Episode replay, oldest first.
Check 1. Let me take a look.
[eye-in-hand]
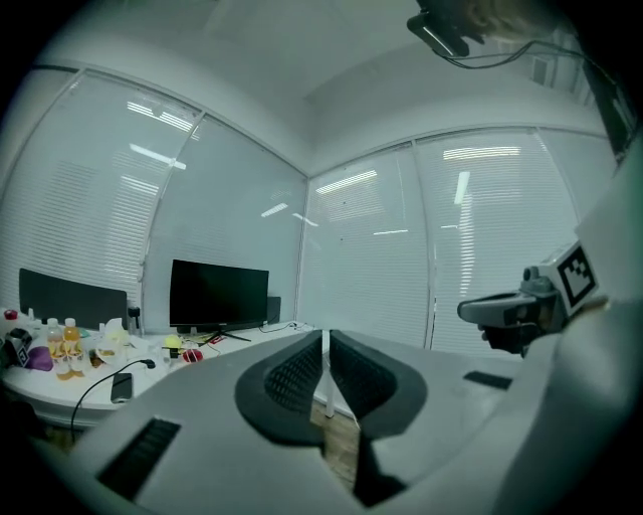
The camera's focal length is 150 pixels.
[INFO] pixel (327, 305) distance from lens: 51 inches
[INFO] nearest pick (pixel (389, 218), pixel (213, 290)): pixel (213, 290)
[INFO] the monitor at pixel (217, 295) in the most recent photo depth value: 31 inches
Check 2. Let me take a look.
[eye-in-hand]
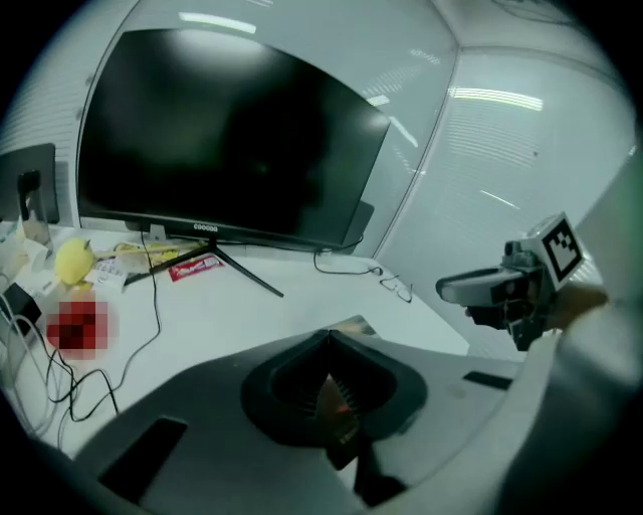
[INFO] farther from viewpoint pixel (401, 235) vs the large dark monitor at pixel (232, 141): pixel (401, 235)
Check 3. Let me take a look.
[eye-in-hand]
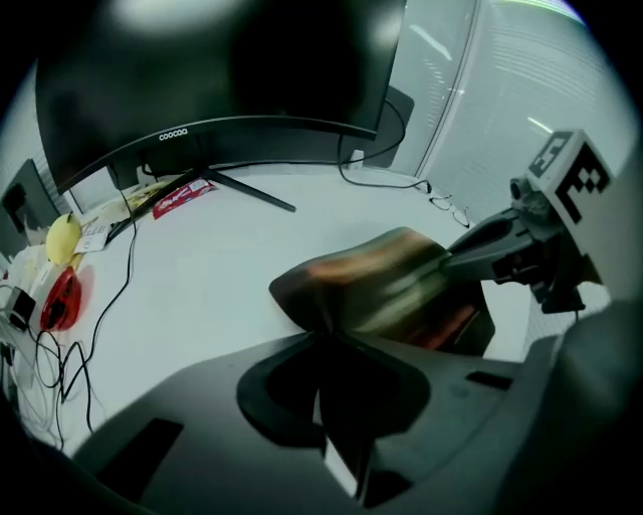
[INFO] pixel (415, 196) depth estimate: 15 inches
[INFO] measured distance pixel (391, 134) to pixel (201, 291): 22 inches
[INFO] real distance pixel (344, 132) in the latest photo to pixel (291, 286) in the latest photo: 10 inches
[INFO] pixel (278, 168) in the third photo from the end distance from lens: 55 inches
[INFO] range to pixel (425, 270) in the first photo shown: 35 inches
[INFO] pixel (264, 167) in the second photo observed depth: 9 inches
